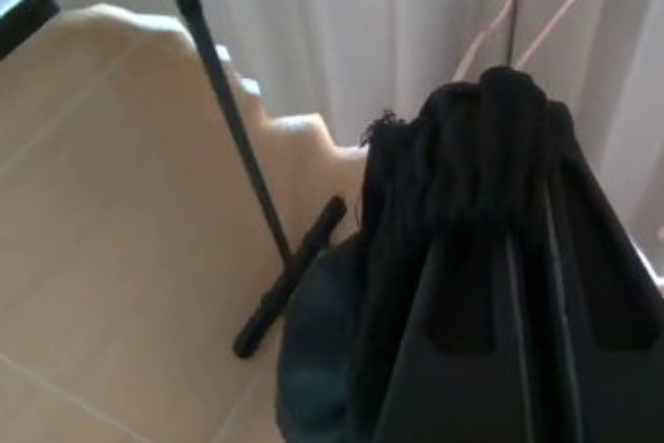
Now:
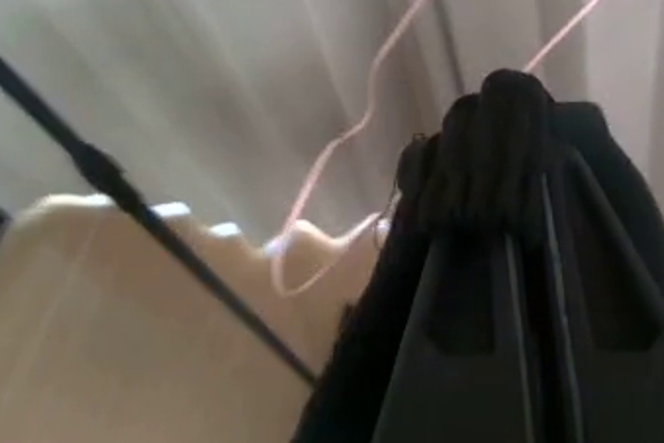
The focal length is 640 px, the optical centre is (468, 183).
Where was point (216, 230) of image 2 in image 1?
[244, 82]
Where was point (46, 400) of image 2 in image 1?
[38, 184]
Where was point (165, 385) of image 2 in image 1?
[149, 209]
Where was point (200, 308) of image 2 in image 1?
[204, 154]
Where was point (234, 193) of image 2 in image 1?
[270, 53]
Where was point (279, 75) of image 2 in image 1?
out of view
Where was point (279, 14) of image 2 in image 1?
out of view
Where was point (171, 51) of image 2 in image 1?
out of view
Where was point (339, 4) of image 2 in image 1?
out of view
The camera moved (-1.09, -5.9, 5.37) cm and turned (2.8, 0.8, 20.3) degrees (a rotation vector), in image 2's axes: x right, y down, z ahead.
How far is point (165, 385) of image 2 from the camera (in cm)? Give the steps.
Match in image 1: (149, 209)
Lens distortion: small
Corrected for the turn = (149, 209) rotated by (-2.8, -0.8, -20.3) degrees = (170, 352)
Shift in y = 352 - 385 = -33 px
Pixels from centre = 352 - 183 = 169 px
Depth = (focal length · move down - pixels from centre · move ahead) / shift = (640 · (-5.9) - 169 · 5.37) / (-33) = (-3776 - 907.53) / (-33) = -4683.53 / (-33) = 141.9 cm
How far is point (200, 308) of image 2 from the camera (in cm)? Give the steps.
Match in image 1: (204, 154)
Lens distortion: small
Corrected for the turn = (204, 154) rotated by (-2.8, -0.8, -20.3) degrees = (205, 280)
Shift in y = 280 - 308 = -28 px
Pixels from centre = 280 - 183 = 97 px
Depth = (focal length · move down - pixels from centre · move ahead) / shift = (640 · (-5.9) - 97 · 5.37) / (-28) = (-3776 - 520.89) / (-28) = -4296.89 / (-28) = 153.5 cm
